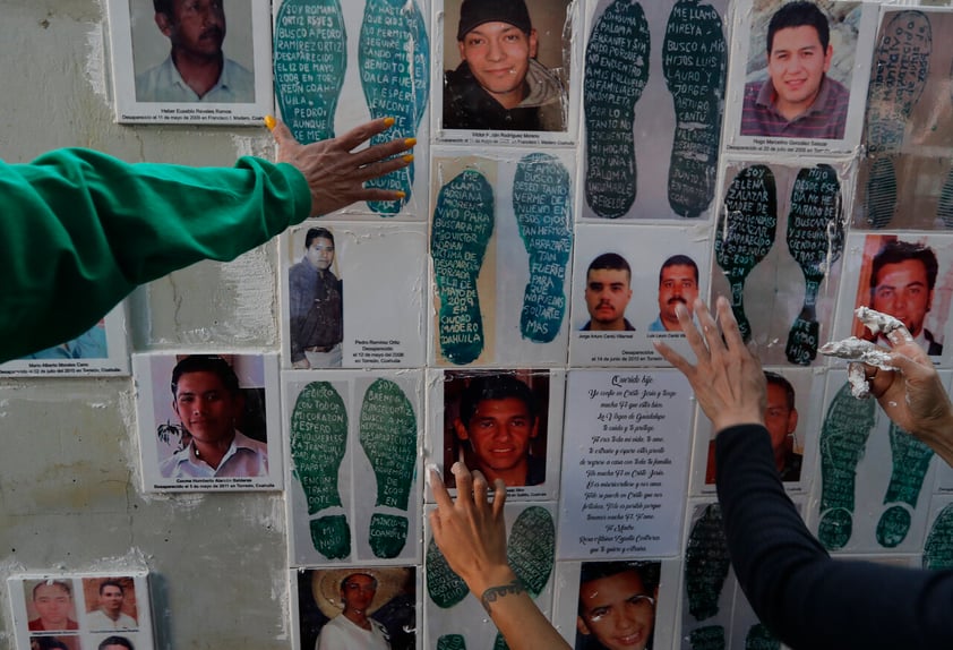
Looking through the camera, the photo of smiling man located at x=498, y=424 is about 40.6 inches away.
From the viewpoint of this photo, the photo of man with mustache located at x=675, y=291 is 39.8 inches away.
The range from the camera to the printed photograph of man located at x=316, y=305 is 38.4 inches.
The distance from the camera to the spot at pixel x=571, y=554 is 42.3 inches.
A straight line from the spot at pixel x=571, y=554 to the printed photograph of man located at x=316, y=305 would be 19.2 inches long.
